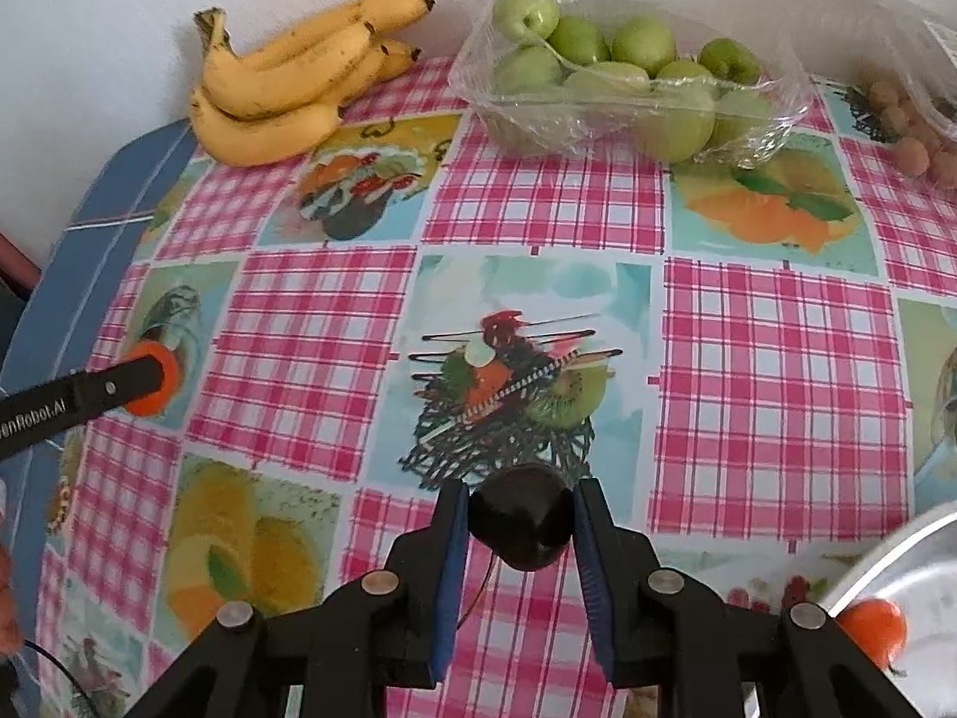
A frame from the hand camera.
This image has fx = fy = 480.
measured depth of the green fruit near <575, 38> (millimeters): 252
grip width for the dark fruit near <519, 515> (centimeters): 3
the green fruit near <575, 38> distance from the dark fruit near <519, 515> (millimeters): 288
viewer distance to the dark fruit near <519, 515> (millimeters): 114
